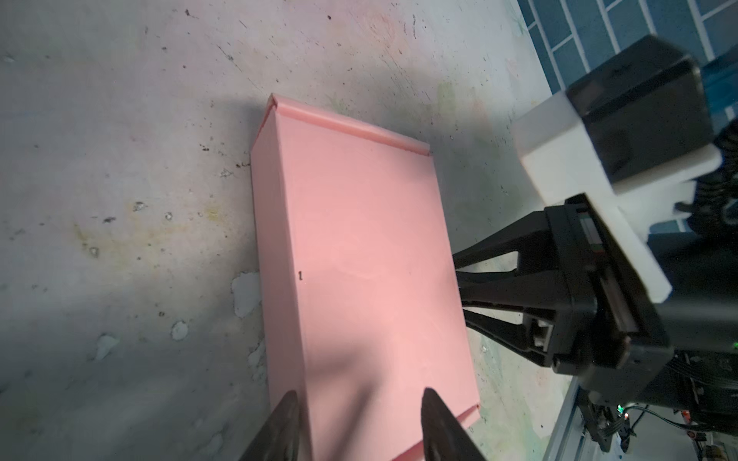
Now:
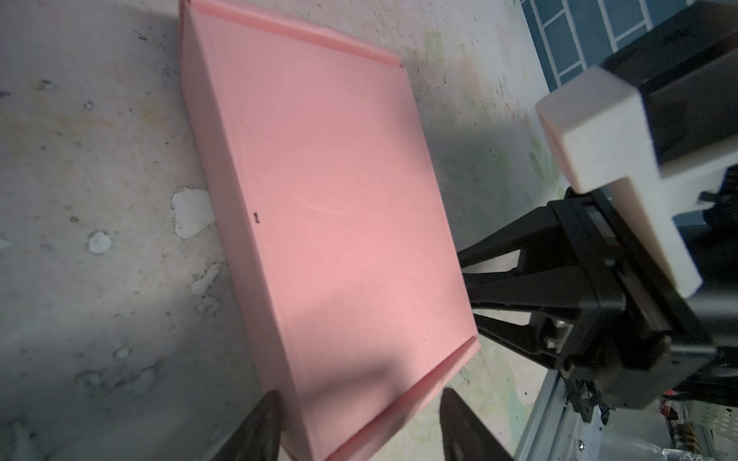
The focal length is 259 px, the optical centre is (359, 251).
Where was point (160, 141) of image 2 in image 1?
[221, 235]
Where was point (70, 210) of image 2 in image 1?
[158, 307]
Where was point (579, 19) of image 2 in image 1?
[587, 43]
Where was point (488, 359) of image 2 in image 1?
[504, 396]
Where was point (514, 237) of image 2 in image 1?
moved
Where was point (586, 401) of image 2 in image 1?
[604, 430]
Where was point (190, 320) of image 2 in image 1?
[247, 389]
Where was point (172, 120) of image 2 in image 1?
[229, 216]
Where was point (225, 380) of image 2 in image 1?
hidden
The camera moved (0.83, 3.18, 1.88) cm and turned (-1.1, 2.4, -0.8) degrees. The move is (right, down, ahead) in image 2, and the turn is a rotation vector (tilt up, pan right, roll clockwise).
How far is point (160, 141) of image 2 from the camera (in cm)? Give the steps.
Match in image 1: (221, 235)
Lens distortion: small
Corrected for the turn = (221, 235) rotated by (1.1, -2.4, 0.8) degrees = (207, 228)
Shift in y = 228 - 141 = 87 px
Pixels from centre = 228 - 251 = -23 px
Depth = (focal length * move down - pixels from centre * move ahead) / shift = (259 * 3.18 - (-23) * 1.88) / 87 = (823.62 - (-43.24)) / 87 = 866.86 / 87 = 10.0 cm
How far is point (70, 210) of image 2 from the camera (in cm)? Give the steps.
Match in image 1: (158, 307)
Lens distortion: small
Corrected for the turn = (158, 307) rotated by (1.1, -2.4, 0.8) degrees = (140, 301)
Shift in y = 301 - 210 = 91 px
Pixels from centre = 301 - 251 = 50 px
Depth = (focal length * move down - pixels from centre * move ahead) / shift = (259 * 3.18 - 50 * 1.88) / 91 = (823.62 - 94) / 91 = 729.62 / 91 = 8.0 cm
